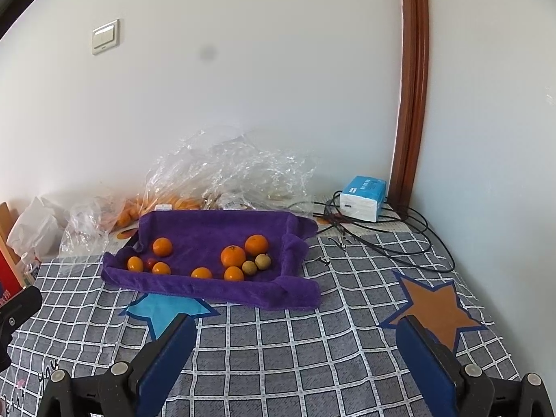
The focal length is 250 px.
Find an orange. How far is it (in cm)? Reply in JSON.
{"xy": [233, 256], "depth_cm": 40.2}
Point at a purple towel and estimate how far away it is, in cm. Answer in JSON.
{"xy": [200, 236], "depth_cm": 49.3}
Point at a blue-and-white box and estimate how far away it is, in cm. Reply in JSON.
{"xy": [362, 197], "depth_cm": 53.3}
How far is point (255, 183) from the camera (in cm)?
57.4
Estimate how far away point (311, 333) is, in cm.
32.3
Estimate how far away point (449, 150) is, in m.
0.468
